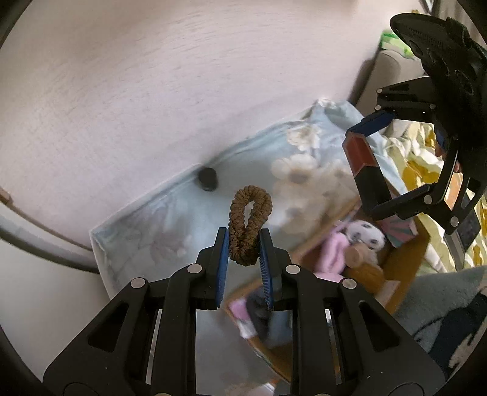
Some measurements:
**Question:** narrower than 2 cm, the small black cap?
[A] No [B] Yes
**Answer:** A

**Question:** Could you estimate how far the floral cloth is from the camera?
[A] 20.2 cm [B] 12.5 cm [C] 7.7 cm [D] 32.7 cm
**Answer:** D

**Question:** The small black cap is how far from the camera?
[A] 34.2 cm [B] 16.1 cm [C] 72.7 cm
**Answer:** A

